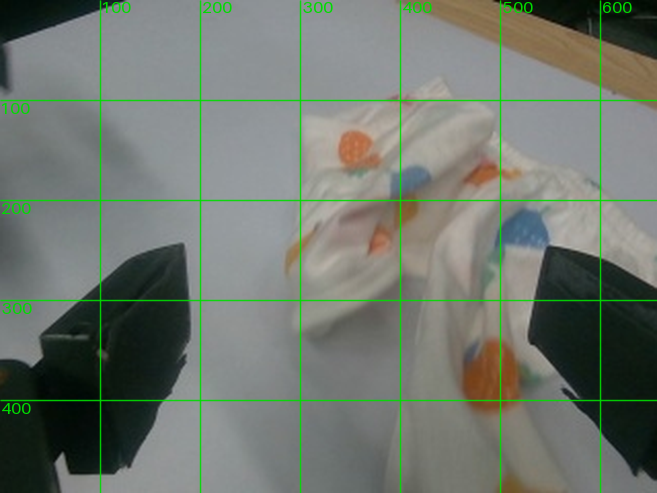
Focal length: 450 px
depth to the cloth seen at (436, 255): 18.6 cm
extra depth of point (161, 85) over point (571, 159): 7.1 cm
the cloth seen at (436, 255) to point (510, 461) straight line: 8.0 cm
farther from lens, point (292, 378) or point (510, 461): Point (292, 378)
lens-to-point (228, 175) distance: 26.6 cm
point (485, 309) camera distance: 17.3 cm
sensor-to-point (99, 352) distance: 6.1 cm
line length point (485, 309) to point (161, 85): 28.6 cm
